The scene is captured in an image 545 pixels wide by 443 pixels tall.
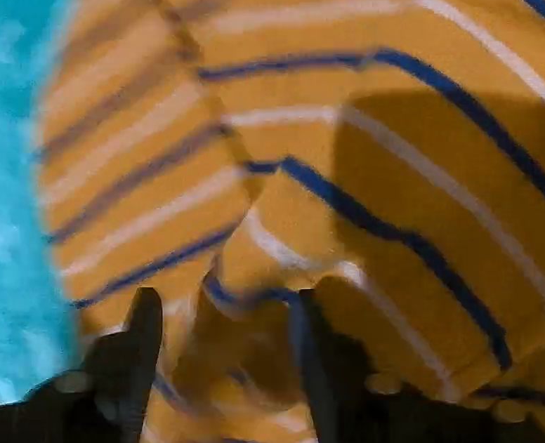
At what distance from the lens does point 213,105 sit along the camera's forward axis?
177 millimetres

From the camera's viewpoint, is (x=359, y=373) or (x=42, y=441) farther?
(x=359, y=373)

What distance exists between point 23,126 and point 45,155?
106mm

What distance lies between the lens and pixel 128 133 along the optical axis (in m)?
0.193

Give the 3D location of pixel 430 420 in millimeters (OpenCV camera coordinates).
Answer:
(31, 39, 74)

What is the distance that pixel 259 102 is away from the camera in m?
0.168

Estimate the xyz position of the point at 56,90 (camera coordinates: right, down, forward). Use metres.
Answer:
(-0.117, -0.070, 0.207)

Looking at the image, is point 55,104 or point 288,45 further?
point 55,104

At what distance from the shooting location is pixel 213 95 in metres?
0.177

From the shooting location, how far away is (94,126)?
0.655 feet

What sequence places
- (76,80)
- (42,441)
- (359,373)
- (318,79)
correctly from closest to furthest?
(42,441) → (359,373) → (318,79) → (76,80)

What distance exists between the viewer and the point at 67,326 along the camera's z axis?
0.275 meters

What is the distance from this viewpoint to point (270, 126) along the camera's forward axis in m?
0.167

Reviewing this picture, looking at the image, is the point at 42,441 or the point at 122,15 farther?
the point at 122,15

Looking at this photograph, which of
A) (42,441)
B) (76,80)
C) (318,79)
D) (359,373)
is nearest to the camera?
(42,441)

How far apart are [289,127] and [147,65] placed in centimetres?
7.8

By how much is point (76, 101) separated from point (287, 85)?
0.116 metres

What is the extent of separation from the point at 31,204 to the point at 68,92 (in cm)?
12.4

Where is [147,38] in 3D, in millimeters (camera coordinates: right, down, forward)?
(-58, -86, 186)

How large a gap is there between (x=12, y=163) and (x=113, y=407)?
0.292m

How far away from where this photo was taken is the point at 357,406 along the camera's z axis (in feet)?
0.266

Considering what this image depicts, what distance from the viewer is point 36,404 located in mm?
72

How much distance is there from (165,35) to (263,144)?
73 millimetres
